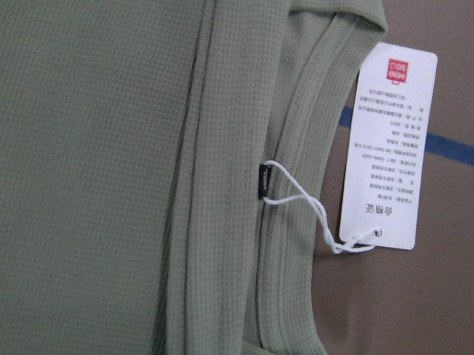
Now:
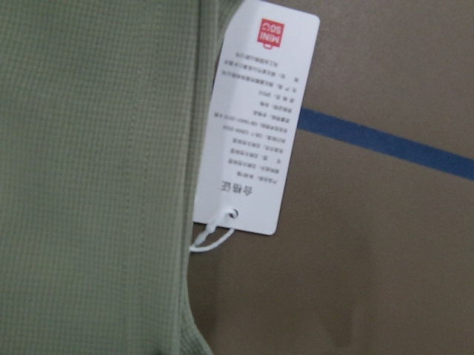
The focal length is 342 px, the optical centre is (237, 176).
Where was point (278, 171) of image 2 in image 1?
[412, 191]
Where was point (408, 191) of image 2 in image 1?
out of view
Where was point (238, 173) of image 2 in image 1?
[379, 196]
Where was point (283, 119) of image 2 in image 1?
[412, 145]
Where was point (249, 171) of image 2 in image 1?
[388, 193]
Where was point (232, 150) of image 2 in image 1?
[372, 175]
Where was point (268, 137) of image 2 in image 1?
[401, 162]
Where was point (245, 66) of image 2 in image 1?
[377, 101]
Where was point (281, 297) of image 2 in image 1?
[422, 307]
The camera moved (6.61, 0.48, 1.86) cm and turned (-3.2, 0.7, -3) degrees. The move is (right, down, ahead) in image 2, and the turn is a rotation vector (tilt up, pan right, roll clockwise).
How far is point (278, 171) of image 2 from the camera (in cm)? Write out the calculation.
Match in image 1: (412, 191)
Lens distortion: small
With the camera's turn undone = (412, 191) rotated by (3.2, -0.7, 3) degrees = (406, 181)
Disparity in x = 406 − 278 = 128 px
Pixels from centre = 406 − 237 = 169 px
Depth = (focal length × move right − pixels from centre × move ahead) / disparity = (342 × 6.61 − 169 × 1.86) / 128 = (2260.62 − 314.34) / 128 = 1946.28 / 128 = 15.2 cm
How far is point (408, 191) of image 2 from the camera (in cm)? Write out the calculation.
Match in image 1: out of view, so can't triangulate
Depth ≈ 16.5 cm
